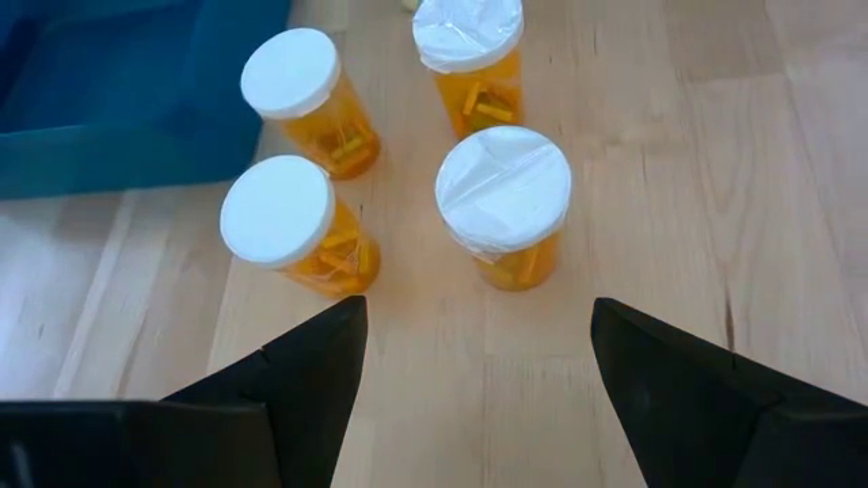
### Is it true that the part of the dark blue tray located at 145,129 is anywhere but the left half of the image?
No.

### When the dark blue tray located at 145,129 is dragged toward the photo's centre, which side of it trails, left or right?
Left.

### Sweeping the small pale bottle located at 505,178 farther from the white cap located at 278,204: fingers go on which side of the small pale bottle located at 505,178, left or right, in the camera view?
Left.

